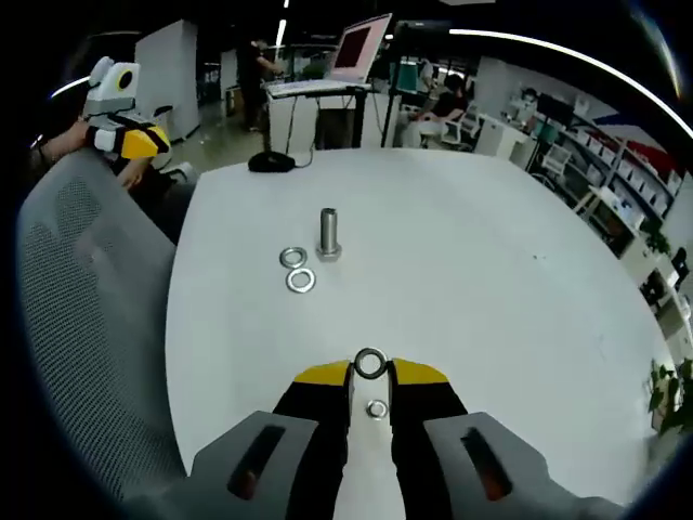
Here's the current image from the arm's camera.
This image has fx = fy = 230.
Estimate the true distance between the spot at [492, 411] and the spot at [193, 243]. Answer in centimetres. Approx. 45.1 cm.
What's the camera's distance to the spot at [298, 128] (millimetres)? Approx. 1759 mm.
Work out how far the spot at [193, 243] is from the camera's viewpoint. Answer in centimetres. Approx. 28.1 cm.
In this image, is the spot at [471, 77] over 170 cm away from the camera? Yes.
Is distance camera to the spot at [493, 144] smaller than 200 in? Yes.
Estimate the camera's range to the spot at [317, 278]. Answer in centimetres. Approx. 27.0 cm.
